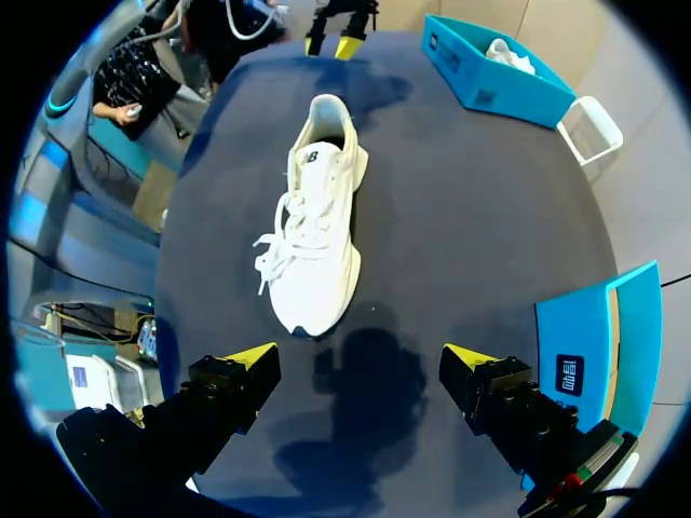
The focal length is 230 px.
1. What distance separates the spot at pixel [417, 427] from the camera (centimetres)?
23.6cm
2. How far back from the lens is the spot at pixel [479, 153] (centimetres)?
33.2cm
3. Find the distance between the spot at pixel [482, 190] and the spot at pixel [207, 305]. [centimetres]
46.5cm
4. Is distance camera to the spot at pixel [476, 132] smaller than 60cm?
yes
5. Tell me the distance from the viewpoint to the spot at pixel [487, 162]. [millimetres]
327mm
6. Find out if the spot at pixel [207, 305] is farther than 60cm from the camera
no
